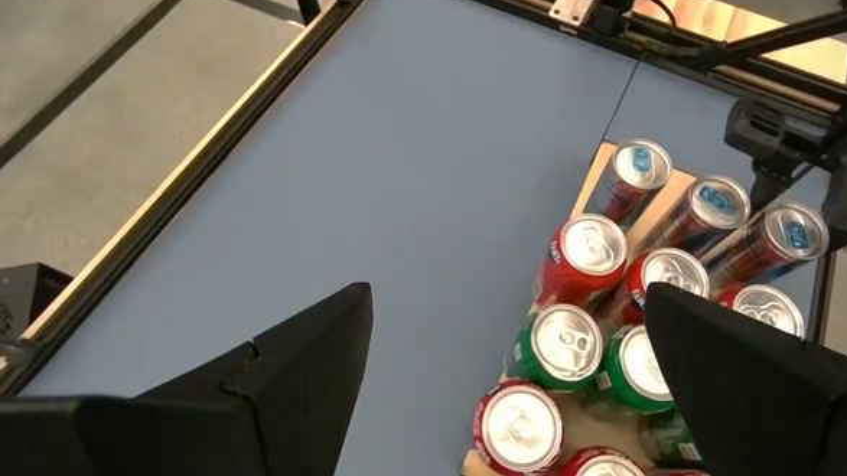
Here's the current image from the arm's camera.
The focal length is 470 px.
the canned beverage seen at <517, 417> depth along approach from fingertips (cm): 16.2
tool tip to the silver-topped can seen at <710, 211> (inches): 13.7
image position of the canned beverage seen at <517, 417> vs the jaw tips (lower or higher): lower
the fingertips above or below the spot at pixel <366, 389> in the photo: above
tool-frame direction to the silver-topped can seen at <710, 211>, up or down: down
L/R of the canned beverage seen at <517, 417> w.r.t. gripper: right
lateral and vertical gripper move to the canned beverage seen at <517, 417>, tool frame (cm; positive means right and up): 2.5, -18.3
